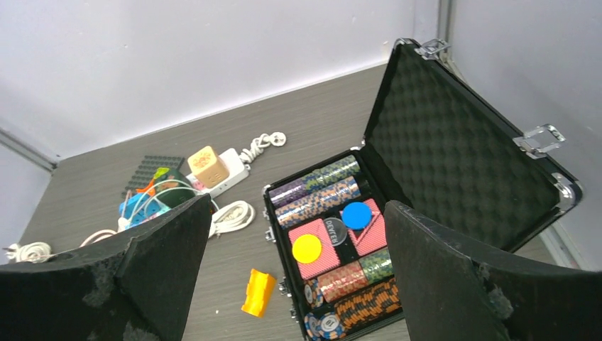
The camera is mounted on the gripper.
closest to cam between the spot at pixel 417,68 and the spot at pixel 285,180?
The spot at pixel 417,68.
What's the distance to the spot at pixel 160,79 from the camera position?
Around 77.0 cm.
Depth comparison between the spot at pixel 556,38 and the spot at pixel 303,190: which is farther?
The spot at pixel 303,190.
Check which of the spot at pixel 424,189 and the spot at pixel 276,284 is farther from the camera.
The spot at pixel 276,284.
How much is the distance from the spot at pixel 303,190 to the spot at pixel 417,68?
Around 27.5 cm.
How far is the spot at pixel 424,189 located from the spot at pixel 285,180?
Around 25.6 cm.
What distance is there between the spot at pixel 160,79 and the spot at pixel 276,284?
Around 58.3 cm.
